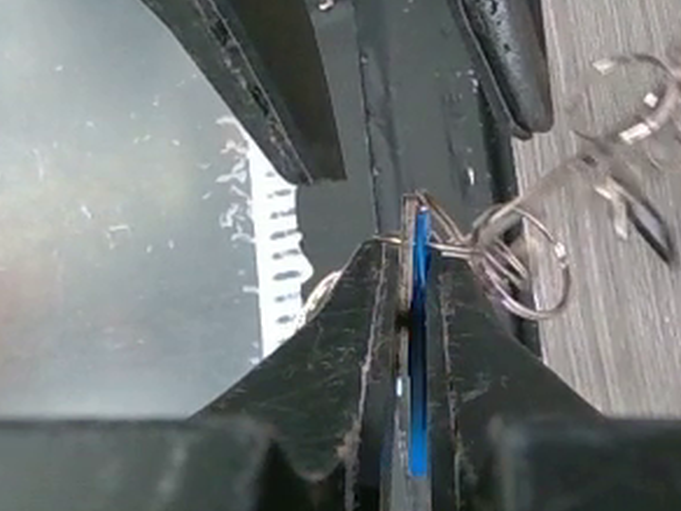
| depth diff the point at 360,33 - the point at 525,362 | 15 in |
| depth diff the point at 8,29 - the point at 630,159 | 6 in |
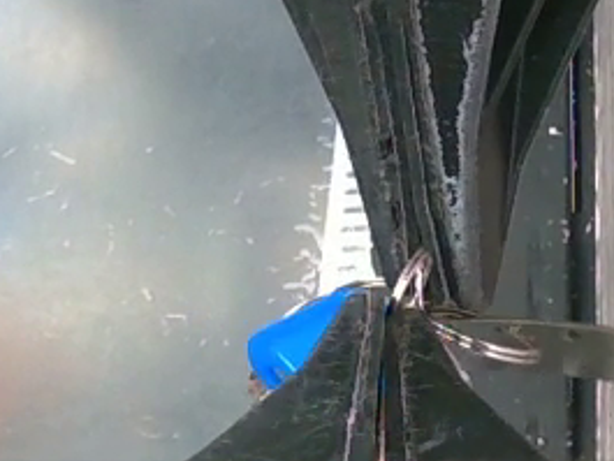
| depth diff the point at 286,147 - the point at 589,293 | 4 in |
| depth diff the point at 543,420 - the point at 327,59 | 10 in |
